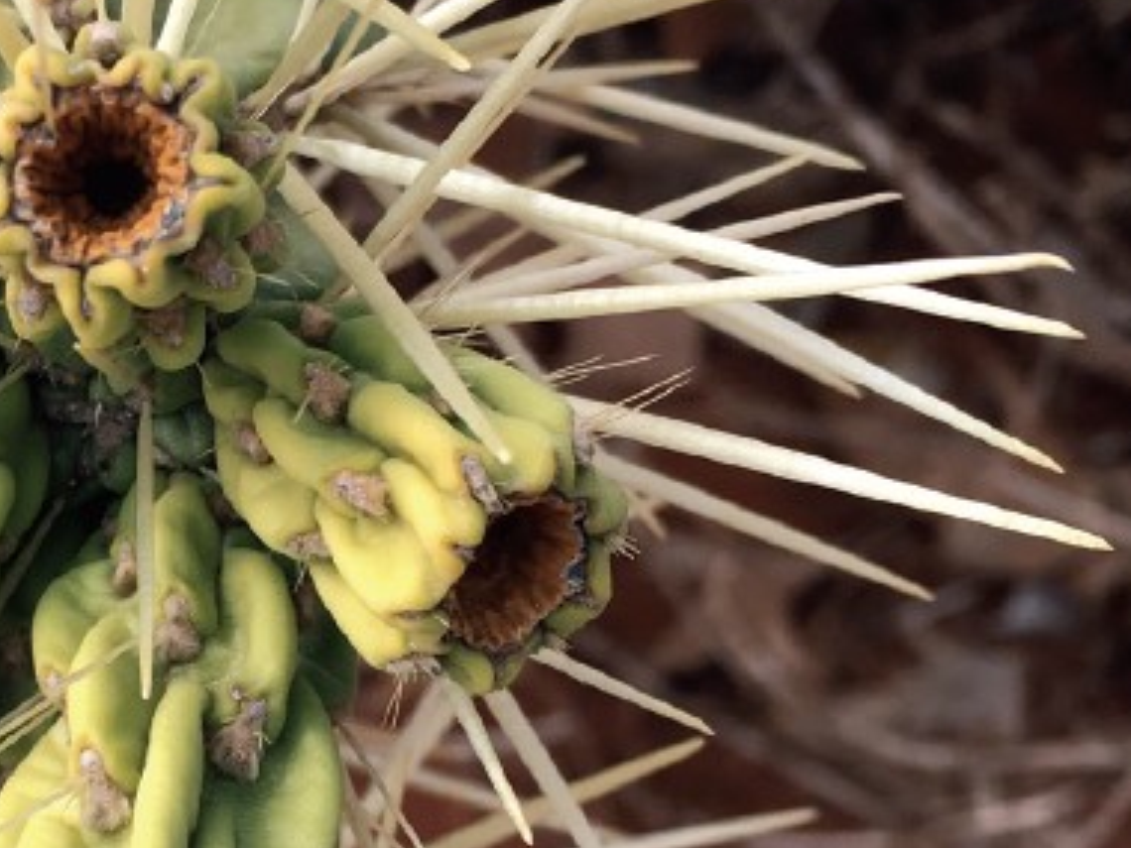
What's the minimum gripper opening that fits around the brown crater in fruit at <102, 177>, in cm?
1.2 centimetres.
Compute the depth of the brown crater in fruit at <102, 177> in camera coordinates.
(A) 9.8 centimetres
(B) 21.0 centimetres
(B)
